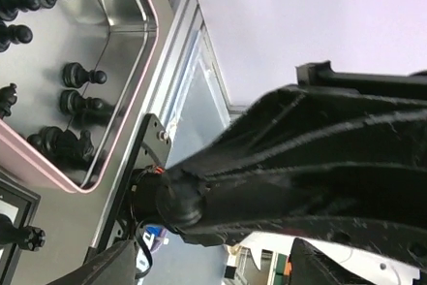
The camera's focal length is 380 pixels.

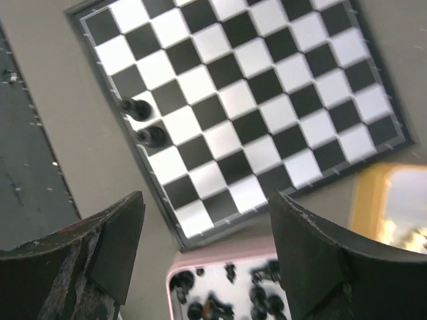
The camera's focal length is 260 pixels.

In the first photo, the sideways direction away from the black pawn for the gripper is right.
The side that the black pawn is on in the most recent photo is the left.
